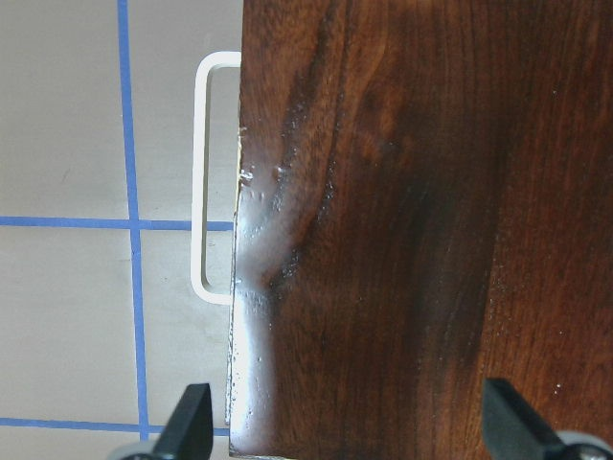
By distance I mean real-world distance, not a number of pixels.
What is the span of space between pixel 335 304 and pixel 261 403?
7.8cm

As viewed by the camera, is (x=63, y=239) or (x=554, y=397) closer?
(x=554, y=397)

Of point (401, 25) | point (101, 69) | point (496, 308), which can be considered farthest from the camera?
point (101, 69)

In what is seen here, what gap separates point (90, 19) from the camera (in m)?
0.43

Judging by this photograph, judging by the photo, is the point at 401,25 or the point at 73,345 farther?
the point at 73,345

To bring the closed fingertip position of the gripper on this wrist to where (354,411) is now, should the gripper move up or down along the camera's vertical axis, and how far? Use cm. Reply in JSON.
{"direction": "down", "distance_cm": 5.2}

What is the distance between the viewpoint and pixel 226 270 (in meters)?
0.47

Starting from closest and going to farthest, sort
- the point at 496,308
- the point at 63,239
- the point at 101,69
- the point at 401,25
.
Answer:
the point at 401,25
the point at 496,308
the point at 101,69
the point at 63,239

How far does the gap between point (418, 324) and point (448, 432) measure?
74 millimetres

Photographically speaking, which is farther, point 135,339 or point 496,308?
point 135,339

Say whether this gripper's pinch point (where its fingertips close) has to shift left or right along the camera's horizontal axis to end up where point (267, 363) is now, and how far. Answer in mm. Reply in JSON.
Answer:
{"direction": "left", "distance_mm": 37}

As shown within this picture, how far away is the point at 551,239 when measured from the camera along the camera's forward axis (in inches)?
9.65

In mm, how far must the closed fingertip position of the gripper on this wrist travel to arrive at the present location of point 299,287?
100

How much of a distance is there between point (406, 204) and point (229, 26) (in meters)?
0.29

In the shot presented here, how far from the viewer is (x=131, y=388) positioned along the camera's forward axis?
0.50 meters

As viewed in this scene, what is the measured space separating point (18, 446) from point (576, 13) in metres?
0.66

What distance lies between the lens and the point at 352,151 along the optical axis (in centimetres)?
23.9

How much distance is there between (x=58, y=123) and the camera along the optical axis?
449 mm

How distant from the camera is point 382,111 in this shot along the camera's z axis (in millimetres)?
235

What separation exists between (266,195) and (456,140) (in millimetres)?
106

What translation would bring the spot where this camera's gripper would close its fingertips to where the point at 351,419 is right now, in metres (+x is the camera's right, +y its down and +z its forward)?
(0.013, 0.057, 0.110)

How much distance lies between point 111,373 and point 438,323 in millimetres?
393

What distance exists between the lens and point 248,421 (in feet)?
0.89

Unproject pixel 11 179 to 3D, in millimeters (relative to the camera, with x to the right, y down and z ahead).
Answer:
(-310, -54, 461)

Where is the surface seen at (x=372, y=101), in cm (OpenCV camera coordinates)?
(3.3, -6.9, 23.4)

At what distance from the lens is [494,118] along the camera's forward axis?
23.3 cm

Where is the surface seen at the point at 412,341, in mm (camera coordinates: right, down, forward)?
(60, 64, 260)
